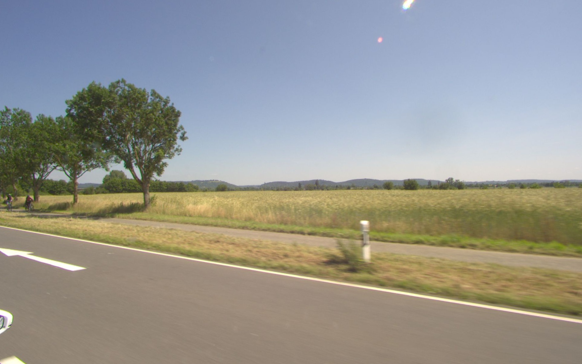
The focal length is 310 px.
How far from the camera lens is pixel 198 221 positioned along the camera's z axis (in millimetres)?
17380

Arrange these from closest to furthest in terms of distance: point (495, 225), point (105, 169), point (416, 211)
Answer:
point (495, 225), point (416, 211), point (105, 169)

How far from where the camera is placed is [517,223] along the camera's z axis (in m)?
11.0

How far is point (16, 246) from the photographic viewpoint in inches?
355

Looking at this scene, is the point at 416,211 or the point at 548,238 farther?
the point at 416,211

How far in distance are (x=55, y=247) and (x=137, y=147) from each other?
16.2 meters

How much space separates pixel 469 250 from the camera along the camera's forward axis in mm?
9511

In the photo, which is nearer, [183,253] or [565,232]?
[183,253]

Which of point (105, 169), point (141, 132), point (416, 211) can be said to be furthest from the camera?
point (105, 169)

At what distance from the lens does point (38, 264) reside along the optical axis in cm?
675

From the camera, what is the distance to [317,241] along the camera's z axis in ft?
36.7

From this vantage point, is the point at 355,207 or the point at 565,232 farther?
the point at 355,207

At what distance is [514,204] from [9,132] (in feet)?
172

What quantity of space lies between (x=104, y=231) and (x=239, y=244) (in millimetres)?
6091

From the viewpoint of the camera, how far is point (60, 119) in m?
32.9

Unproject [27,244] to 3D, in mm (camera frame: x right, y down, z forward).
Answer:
(-7924, 1797, 9373)

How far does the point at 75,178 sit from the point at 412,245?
34.8m

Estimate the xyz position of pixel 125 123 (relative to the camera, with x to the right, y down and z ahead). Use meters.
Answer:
(-11.42, -3.85, 21.75)

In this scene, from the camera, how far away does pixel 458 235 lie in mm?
11310

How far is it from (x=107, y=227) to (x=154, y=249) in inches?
260

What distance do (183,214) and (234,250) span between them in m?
14.7

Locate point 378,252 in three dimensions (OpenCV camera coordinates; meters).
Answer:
(2.53, 1.95, 9.03)

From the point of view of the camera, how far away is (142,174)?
23557mm
